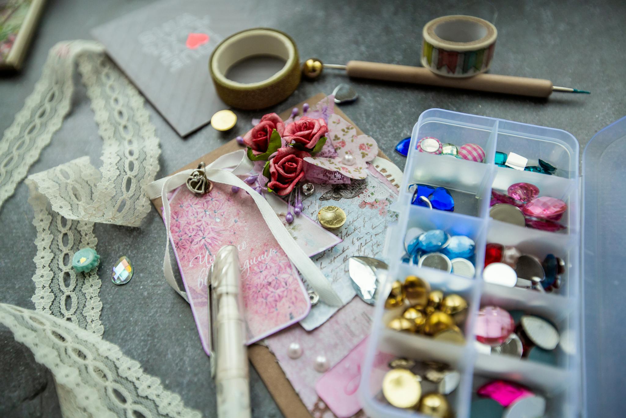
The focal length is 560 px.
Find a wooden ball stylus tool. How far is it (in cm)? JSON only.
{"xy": [440, 81], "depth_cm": 27.6}
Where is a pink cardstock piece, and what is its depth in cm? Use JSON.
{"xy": [256, 259], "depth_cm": 23.4}
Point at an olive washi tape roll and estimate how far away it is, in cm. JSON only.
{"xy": [252, 49], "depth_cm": 29.3}
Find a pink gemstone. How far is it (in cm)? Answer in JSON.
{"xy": [504, 392], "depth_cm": 19.3}
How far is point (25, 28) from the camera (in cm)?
32.8
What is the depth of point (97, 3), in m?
0.354
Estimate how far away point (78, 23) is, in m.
0.344
